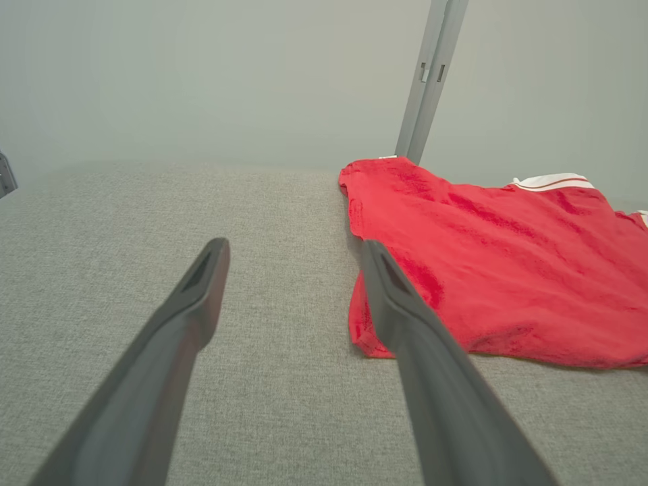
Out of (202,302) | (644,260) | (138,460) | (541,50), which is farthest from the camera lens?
(541,50)

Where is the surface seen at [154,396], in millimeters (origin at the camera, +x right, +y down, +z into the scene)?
(-32, 29, 59)

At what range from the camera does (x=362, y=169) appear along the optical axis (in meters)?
0.469

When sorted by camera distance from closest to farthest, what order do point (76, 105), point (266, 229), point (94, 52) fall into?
point (266, 229), point (94, 52), point (76, 105)

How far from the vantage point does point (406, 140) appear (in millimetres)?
787

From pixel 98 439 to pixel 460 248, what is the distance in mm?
330

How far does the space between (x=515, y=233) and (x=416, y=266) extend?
15.4 centimetres

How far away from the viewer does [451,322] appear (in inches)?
9.38

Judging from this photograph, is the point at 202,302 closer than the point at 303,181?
Yes

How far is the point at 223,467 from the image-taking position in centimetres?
16.5

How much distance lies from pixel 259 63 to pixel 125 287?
0.585 metres

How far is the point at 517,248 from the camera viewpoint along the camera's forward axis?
0.336 m

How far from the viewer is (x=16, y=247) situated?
0.260 metres

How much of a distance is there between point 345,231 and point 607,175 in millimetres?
899

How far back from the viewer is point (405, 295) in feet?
0.278

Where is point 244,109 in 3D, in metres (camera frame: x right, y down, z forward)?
(-0.177, -0.297, 0.705)

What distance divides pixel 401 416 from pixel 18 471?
0.679ft

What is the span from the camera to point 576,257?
34.5 centimetres

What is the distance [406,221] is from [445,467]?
1.049 ft

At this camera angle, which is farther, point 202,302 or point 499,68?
point 499,68

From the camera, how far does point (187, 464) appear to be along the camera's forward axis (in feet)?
0.536

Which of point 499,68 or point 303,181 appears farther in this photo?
point 499,68

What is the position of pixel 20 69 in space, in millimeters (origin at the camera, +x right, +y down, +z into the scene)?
(-648, -375, 599)
